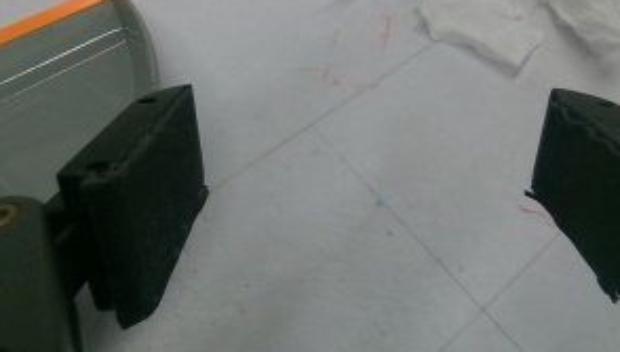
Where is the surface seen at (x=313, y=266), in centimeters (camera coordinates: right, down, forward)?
(0.1, 3.1, 15.8)

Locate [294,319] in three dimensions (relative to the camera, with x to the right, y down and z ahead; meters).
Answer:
(-0.005, 0.046, 0.151)

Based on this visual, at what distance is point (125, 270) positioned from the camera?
0.077 meters

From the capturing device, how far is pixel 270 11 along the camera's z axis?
0.213m

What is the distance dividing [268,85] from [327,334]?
4.04 inches

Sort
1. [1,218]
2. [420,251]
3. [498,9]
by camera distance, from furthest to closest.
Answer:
1. [498,9]
2. [420,251]
3. [1,218]

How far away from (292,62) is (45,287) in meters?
0.155

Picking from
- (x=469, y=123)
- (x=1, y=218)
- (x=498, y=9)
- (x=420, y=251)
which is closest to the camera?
(x=1, y=218)

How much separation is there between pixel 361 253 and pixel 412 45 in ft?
0.324

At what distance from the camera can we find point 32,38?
20.5 centimetres

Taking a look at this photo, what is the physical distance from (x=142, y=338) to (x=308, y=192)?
72 millimetres

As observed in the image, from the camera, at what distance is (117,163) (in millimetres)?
75

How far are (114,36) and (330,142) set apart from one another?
10.8 centimetres

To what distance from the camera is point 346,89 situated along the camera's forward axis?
0.191m

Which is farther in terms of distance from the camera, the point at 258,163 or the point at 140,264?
the point at 258,163

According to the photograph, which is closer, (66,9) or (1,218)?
(1,218)

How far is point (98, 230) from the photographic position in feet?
0.243

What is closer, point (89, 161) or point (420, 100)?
point (89, 161)

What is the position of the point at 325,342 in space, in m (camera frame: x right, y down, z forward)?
(0.005, 0.053, 0.147)

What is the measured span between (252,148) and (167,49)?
2.59 inches

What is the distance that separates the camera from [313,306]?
0.499 feet

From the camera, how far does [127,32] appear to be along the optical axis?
204mm

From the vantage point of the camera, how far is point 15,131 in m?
0.185
